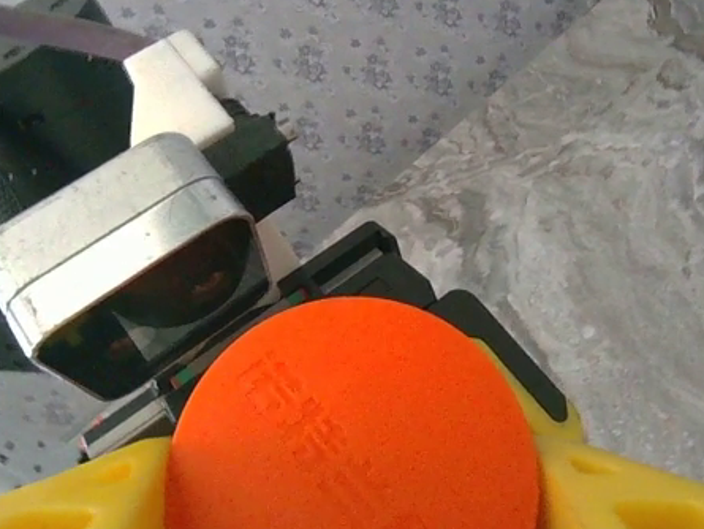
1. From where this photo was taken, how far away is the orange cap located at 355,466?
0.078 metres or so.
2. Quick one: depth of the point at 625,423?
It's 0.412 metres away.
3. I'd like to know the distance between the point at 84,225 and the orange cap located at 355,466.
It's about 0.059 metres.
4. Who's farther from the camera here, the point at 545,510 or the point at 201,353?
The point at 201,353 is the more distant one.
